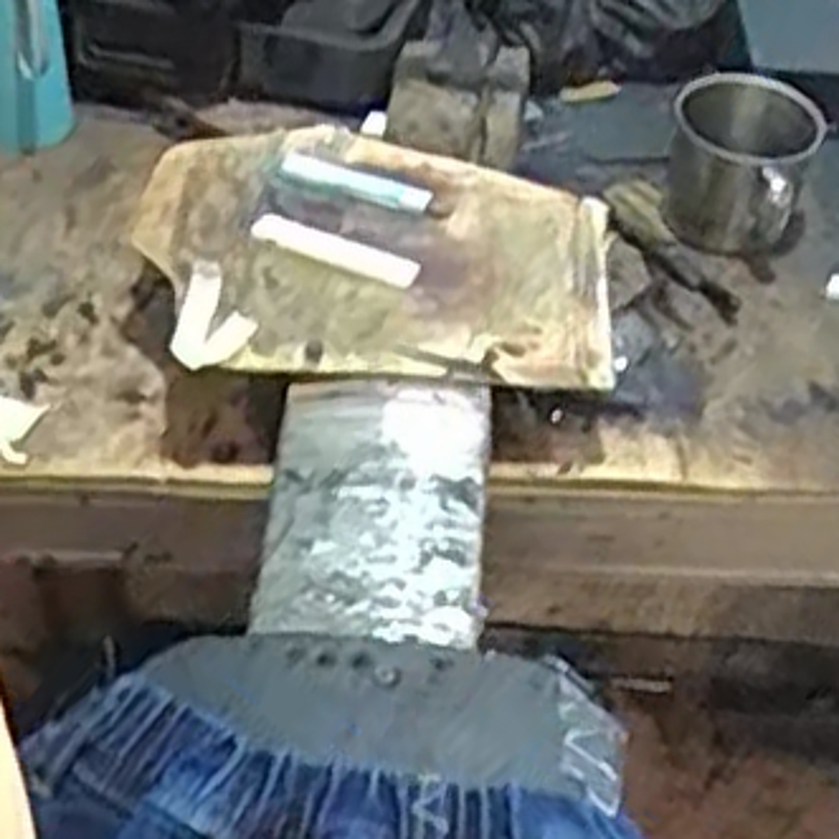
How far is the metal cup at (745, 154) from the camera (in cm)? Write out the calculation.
Edges: (743, 72), (743, 258)
Real span ≈ 10.5 cm
Span in pixels = 258 - 72 = 186 px
Focal length ≈ 1590 px
Distance = focal length * real span / span in pixels = 1590 * 10.5 / 186 = 89.8 cm
